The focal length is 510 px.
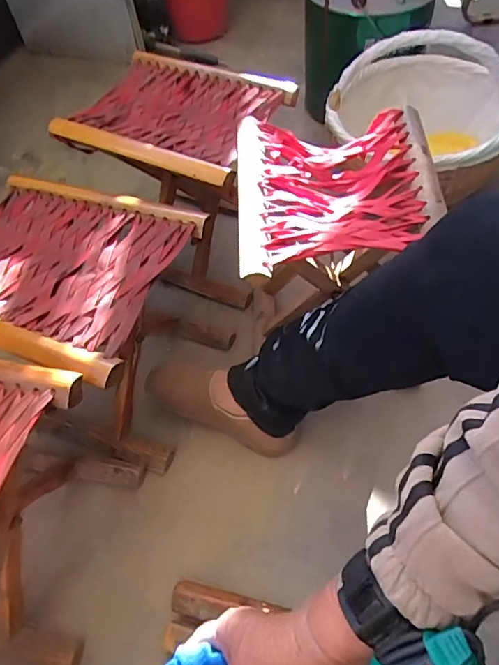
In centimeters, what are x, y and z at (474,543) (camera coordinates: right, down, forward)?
(13.3, 12.5, 30.0)

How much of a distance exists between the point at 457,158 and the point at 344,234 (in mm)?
373

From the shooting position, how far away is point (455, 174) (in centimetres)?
85.0

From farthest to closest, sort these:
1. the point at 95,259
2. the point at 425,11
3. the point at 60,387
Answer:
the point at 425,11, the point at 95,259, the point at 60,387

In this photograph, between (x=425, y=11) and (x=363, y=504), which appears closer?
(x=363, y=504)

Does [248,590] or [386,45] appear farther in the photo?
[386,45]

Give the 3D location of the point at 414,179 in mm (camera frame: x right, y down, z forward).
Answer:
(211, -196, 641)

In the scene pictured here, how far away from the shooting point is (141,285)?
59.9 cm

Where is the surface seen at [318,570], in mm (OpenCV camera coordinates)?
(91, 312, 670)

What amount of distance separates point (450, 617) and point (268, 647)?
0.437ft

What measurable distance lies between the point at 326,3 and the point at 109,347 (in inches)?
32.38

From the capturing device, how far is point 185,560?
0.701 metres

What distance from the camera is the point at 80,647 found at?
63.3 cm

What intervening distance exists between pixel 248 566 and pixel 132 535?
0.549 ft

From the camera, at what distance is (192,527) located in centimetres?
72.4

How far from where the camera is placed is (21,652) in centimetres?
62.3

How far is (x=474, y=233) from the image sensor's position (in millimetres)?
436

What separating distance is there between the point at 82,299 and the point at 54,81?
990mm

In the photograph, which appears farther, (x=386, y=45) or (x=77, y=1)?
(x=77, y=1)

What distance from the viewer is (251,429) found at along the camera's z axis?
718 millimetres

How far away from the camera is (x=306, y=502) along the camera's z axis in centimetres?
71.5

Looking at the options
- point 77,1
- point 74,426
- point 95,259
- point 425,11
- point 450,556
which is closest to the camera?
point 450,556

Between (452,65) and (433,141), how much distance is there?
0.155 m
